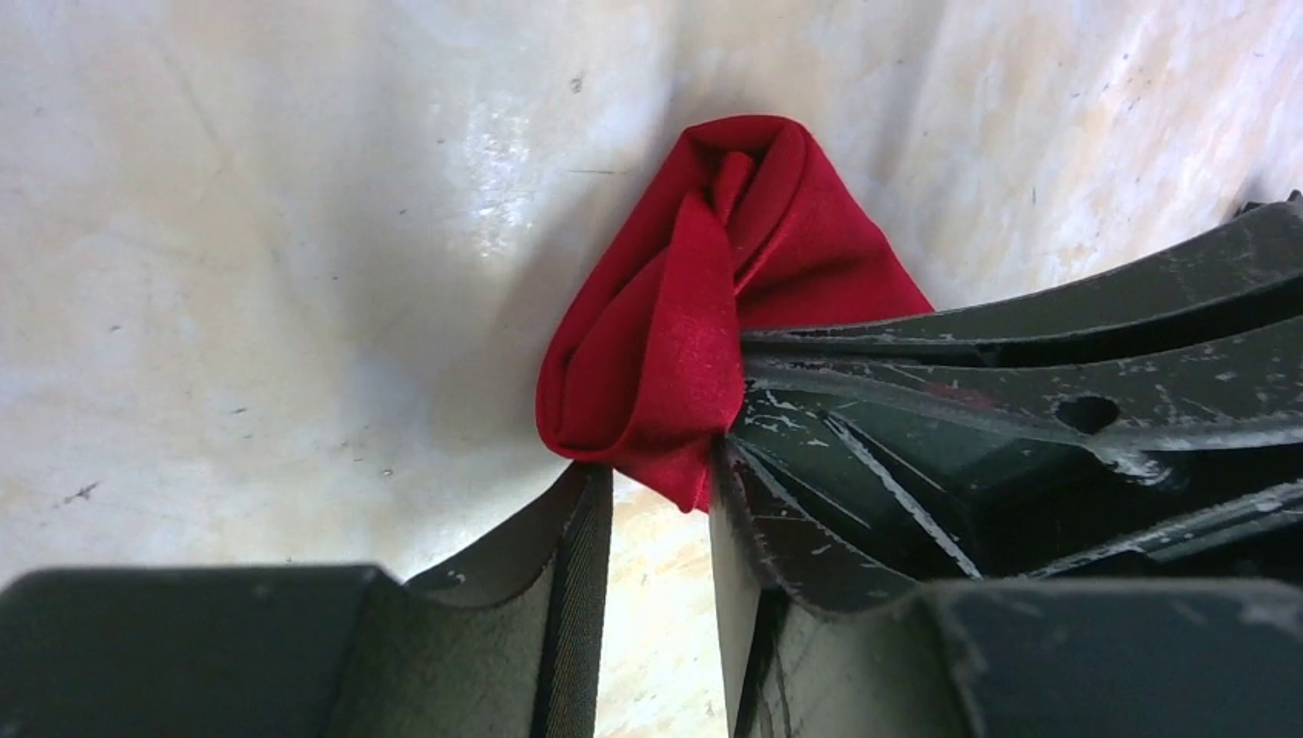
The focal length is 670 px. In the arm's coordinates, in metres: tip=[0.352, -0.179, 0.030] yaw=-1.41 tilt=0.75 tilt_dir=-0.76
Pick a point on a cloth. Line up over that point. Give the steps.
Cloth: pixel (749, 246)
Going straight down, the gripper lands at: (662, 455)
Error right in the image ≈ 0.016 m
Error up in the image ≈ 0.046 m
Image right, in the arm's axes = (cos(yaw), sin(yaw)) = (cos(-1.41), sin(-1.41)) = (0.160, -0.987)
Image up, in the arm's axes = (-sin(yaw), cos(yaw)) = (0.987, 0.160)
Move = error right * image right + error up * image up = 0.016 * (0.160, -0.987) + 0.046 * (0.987, 0.160) = (0.048, -0.008) m
New position = tip + move = (0.352, -0.179) + (0.048, -0.008) = (0.400, -0.187) m
Length of the move = sqrt(0.048^2 + (-0.008)^2) = 0.049 m
Lined up to begin with (within 0.02 m)? 0.049 >= 0.02, so no
